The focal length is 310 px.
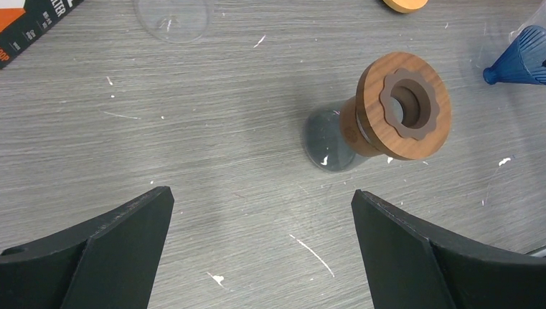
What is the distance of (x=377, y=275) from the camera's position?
0.383 ft

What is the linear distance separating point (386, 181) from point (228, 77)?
25.5 cm

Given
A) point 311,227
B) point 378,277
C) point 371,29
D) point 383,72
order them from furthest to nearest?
1. point 371,29
2. point 311,227
3. point 383,72
4. point 378,277

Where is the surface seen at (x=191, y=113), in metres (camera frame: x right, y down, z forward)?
(-0.094, -0.047, 0.356)

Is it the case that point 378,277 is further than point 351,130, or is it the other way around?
point 351,130

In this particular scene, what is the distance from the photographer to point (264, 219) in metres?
0.365

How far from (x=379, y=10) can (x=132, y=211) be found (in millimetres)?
495

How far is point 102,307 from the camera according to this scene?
3.35 inches

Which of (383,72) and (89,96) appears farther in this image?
(89,96)

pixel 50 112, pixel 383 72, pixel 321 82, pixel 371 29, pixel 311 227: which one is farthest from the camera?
pixel 371 29

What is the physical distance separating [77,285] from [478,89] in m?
0.620

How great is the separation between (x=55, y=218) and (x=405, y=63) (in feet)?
1.192

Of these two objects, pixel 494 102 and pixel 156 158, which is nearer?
pixel 156 158

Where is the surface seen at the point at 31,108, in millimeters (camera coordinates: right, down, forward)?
(-241, -46, 301)

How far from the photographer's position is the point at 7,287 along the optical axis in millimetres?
53

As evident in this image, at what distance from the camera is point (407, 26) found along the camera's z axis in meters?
0.497

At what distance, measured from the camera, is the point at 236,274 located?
0.343 meters

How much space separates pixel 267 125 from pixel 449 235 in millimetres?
308

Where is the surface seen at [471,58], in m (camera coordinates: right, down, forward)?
(0.339, -0.165, 0.537)

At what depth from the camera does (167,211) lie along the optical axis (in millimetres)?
142

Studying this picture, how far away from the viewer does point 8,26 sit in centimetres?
26.7

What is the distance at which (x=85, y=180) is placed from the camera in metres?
0.307

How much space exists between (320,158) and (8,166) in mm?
333
